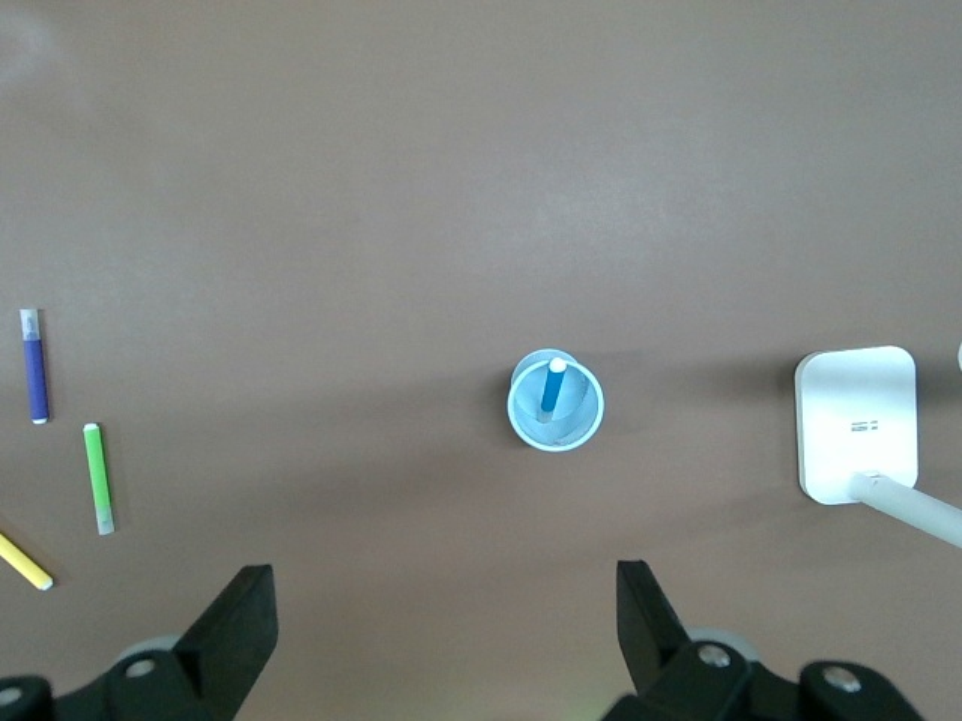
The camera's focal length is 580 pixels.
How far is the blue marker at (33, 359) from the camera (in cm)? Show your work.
True size ≈ 13.0 cm
Edge pixels: (29, 310), (40, 422)
Size in pixels = √((40 − 29)² + (422 − 310)²) = 113 px
Distance = focal length × true size ÷ size in pixels = 580 × 13.0 ÷ 113 = 66.7 cm
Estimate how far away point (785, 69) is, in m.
0.583
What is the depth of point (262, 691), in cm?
70.2
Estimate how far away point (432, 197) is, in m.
0.620
